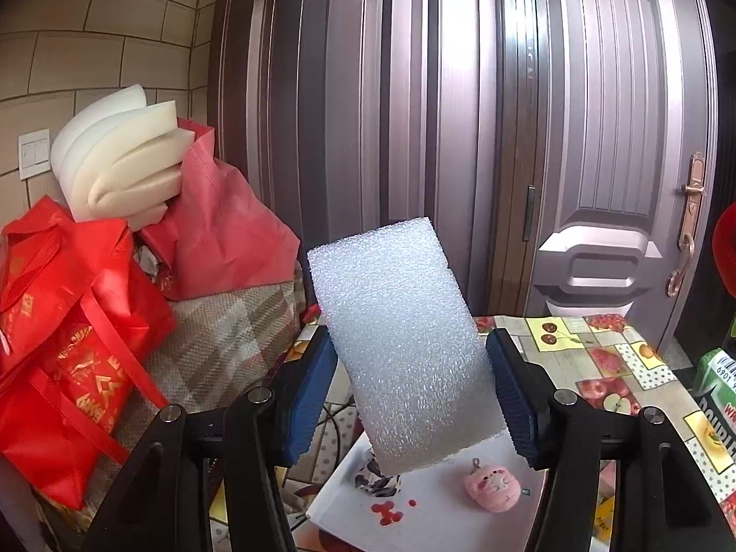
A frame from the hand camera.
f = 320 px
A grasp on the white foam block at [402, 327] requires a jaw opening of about 47mm.
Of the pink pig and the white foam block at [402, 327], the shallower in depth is the white foam block.
